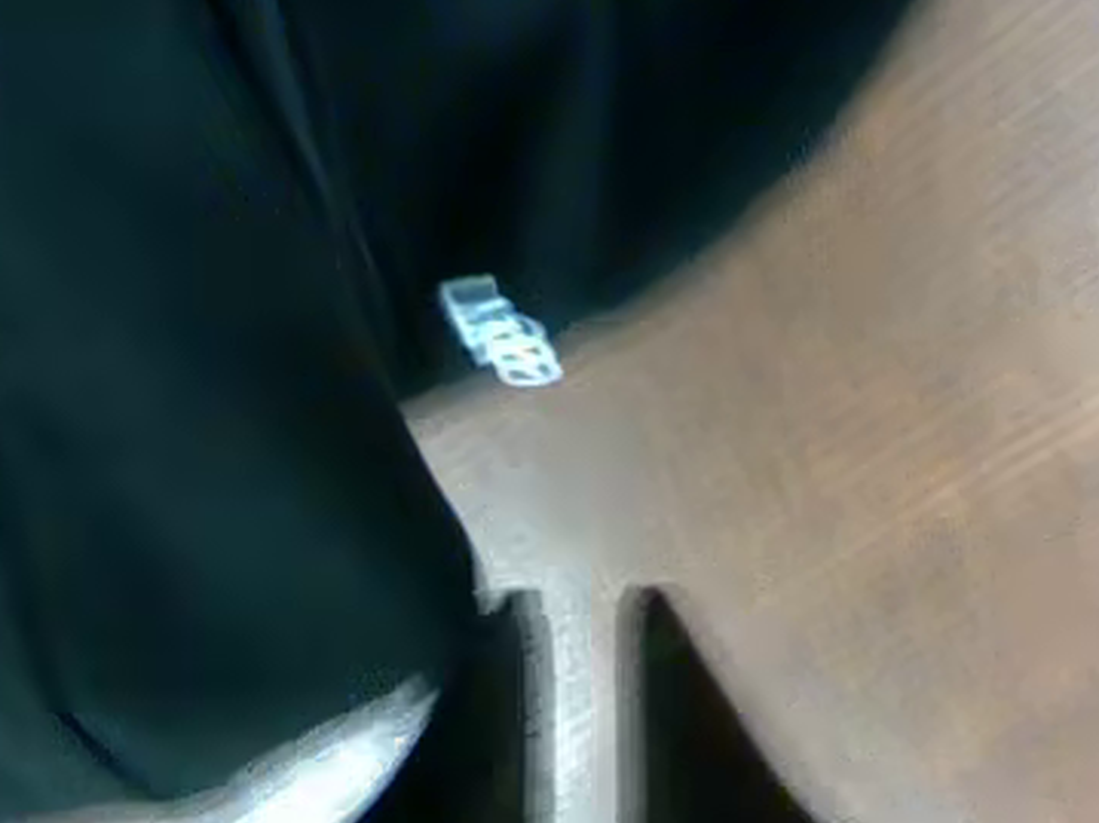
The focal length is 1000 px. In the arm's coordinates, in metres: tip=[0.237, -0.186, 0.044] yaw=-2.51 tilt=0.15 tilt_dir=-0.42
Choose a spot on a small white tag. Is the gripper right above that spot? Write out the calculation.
Small white tag: pixel (506, 341)
Where the gripper would land: (617, 399)
Gap right in the image ≈ -0.015 m
Gap up in the image ≈ 0.012 m
Image right, in the arm's axes = (cos(yaw), sin(yaw)) = (cos(-2.51), sin(-2.51)) = (-0.807, -0.590)
Image up, in the arm's axes = (-sin(yaw), cos(yaw)) = (0.590, -0.807)
Move = gap right · image right + gap up · image up = -0.015 · (-0.807, -0.590) + 0.012 · (0.590, -0.807) = (0.019, -0.001) m
Goal = tip + move = (0.237, -0.186) + (0.019, -0.001) = (0.256, -0.187) m
Length of the move = √(0.019² + (-0.001)²) = 0.019 m
Lined up (within 0.02 m)? 0.019 < 0.02, so yes
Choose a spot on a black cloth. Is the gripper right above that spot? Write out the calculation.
Black cloth: pixel (157, 41)
Where the gripper would land: (617, 399)
Gap right in the image ≈ -0.059 m
Gap up in the image ≈ 0.052 m
Image right, in the arm's axes = (cos(yaw), sin(yaw)) = (cos(-2.51), sin(-2.51)) = (-0.807, -0.590)
Image up, in the arm's axes = (-sin(yaw), cos(yaw)) = (0.590, -0.807)
Move = gap right · image right + gap up · image up = -0.059 · (-0.807, -0.590) + 0.052 · (0.590, -0.807) = (0.078, -0.007) m
Goal = tip + move = (0.237, -0.186) + (0.078, -0.007) = (0.315, -0.193) m
Length of the move = √(0.078² + (-0.007)²) = 0.078 m
Lined up (within 0.02 m)? 0.078 ≥ 0.02, so no
